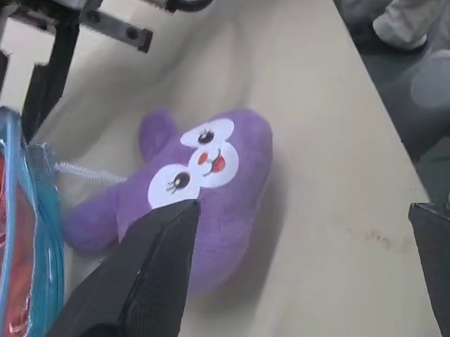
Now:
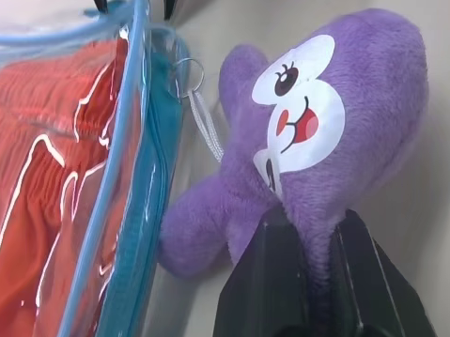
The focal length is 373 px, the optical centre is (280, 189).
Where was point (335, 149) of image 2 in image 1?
moved
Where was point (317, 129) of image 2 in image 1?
moved
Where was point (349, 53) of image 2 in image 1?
moved
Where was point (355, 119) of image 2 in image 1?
moved
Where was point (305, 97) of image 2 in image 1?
moved
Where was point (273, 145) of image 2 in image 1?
moved
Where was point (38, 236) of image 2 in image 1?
out of view
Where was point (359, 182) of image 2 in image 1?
moved
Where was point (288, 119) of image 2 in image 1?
moved
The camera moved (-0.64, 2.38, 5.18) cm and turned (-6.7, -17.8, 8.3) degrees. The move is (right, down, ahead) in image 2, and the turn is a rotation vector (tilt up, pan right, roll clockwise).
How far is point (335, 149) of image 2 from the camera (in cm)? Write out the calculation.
In image 1: it moved, so can't triangulate
Depth ~ 8.1 cm
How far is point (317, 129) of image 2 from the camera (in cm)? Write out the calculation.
In image 1: it moved, so can't triangulate
Depth ~ 8.4 cm
